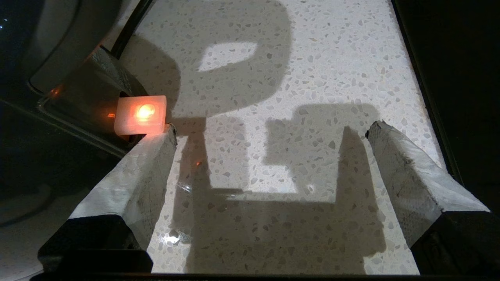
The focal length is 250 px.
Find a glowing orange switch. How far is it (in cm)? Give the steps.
Location: (141, 110)
Edge pixels: (115, 116), (165, 114)
Size in the image = sqrt((165 - 115)**2 + (116 - 114)**2) = 50 px
Physical size ~ 2.2 cm
Distance = focal length * physical size / size in the image = 250 * 2.2 / 50 = 11.0 cm
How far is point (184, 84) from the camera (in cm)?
16.8
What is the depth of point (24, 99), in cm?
7.3
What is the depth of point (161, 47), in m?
0.18
